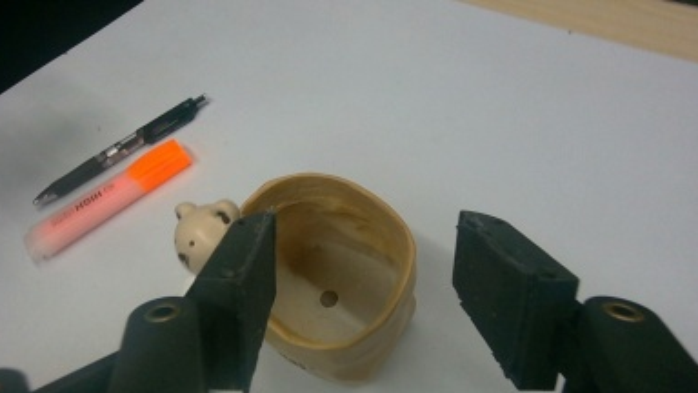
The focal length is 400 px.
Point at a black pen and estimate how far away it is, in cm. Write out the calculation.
Pixel: (179, 115)
Opposite edges: (34, 203), (207, 99)
Apparent size = sqrt((207 - 34)^2 + (203 - 99)^2) = 202 px
Physical size ≈ 14.8 cm
Depth = focal length * physical size / apparent size = 400 * 14.8 / 202 = 29.3 cm
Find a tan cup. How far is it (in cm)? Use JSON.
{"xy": [346, 304], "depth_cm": 20.8}
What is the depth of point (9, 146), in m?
0.334
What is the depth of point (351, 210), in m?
0.168
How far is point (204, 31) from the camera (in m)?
0.379
